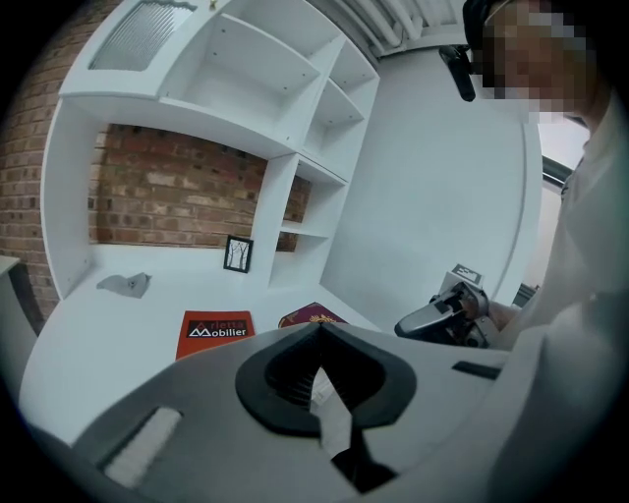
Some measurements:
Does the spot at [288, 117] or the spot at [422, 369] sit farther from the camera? The more distant is the spot at [288, 117].
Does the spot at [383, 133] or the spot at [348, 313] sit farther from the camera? The more distant is the spot at [383, 133].
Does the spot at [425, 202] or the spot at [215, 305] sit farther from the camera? The more distant is the spot at [425, 202].
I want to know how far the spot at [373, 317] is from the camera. Its depth is about 0.819 meters.
